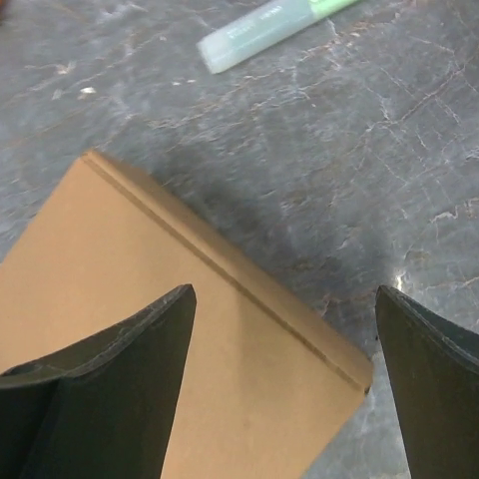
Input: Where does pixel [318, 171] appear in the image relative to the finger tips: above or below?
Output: above
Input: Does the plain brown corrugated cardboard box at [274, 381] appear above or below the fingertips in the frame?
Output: below
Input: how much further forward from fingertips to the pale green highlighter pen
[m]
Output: 0.173 meters
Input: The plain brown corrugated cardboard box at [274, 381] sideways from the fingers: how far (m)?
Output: 0.005 meters left
